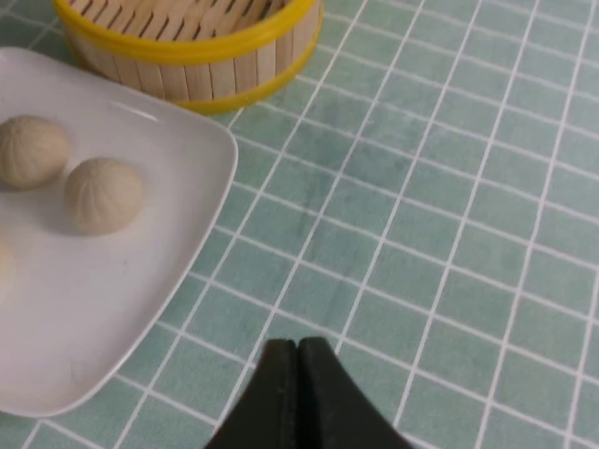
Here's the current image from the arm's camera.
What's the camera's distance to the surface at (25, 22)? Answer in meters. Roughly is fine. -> Depth: 0.52 meters.
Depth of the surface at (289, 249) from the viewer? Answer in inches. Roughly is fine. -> The camera is 16 inches from the surface at (289, 249).
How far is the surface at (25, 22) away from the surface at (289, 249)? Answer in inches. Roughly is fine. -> Around 13 inches.
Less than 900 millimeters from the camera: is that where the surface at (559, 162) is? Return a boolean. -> true
